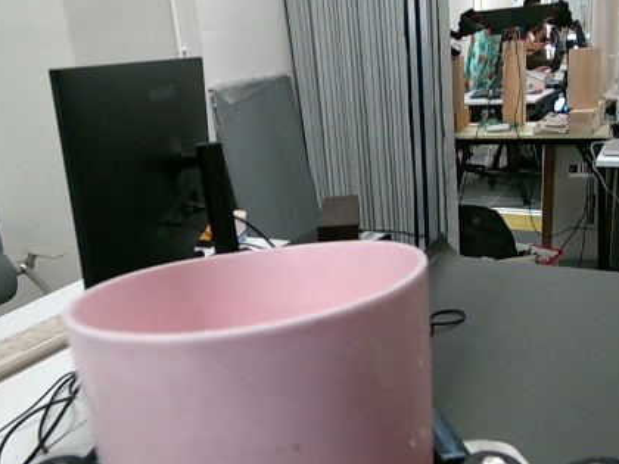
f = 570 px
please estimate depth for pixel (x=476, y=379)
Close to 0.773 m.

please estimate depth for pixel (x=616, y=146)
Close to 2.090 m.

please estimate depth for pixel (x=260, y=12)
Close to 2.379 m.

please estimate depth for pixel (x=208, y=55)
Close to 2.137 m.

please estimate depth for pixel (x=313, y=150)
Close to 2.632 m.

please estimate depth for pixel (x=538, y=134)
Close to 2.415 m.

